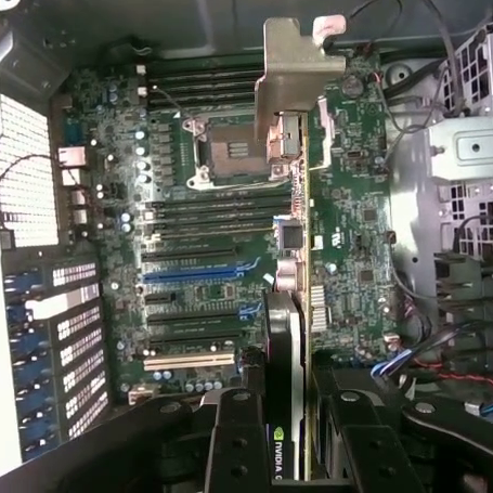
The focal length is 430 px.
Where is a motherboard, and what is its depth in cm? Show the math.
Pixel: (198, 224)
Opposite edges: (90, 238), (387, 205)
Span in pixels = √((387 - 90)² + (238 - 205)²) = 299 px
Real span ≈ 29.0 cm
Distance from the camera = focal length · real span / span in pixels = 430 · 29.0 / 299 = 41.7 cm
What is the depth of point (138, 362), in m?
0.417
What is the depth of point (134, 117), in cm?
41.1
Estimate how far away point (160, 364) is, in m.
0.405
